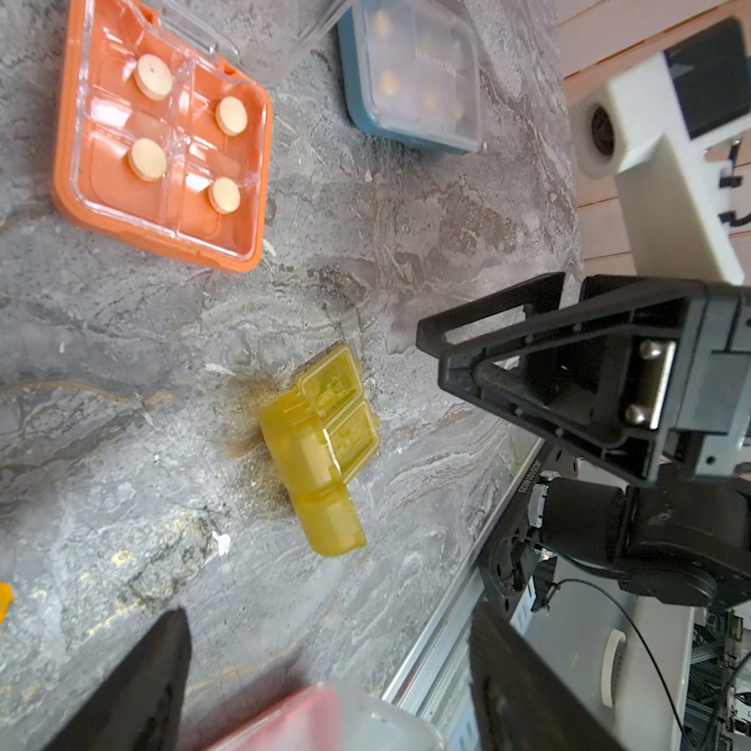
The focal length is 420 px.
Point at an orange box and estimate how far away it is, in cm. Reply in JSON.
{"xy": [161, 217], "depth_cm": 13.4}
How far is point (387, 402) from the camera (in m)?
0.24
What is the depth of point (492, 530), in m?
0.34
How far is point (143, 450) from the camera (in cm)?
14.6
